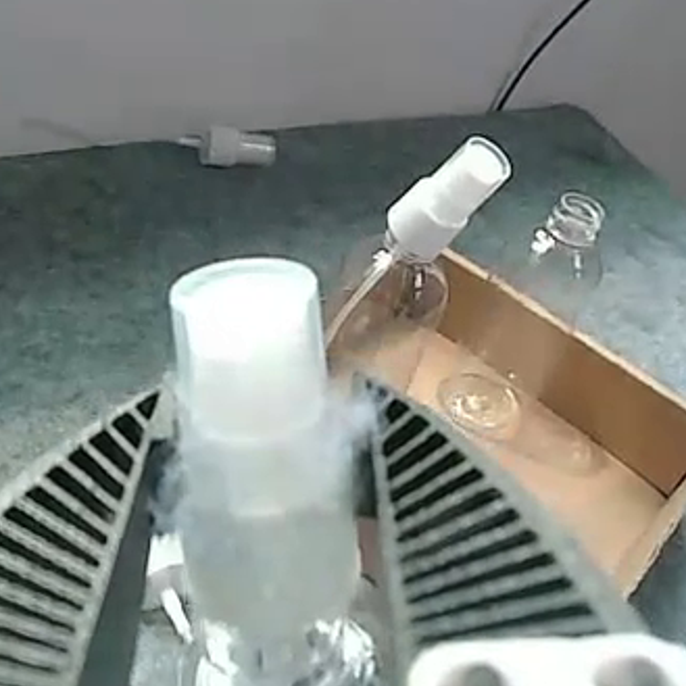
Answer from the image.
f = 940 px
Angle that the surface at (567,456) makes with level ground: 2°
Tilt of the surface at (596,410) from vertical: 5°
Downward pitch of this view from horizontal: 38°
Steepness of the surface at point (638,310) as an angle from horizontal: 0°
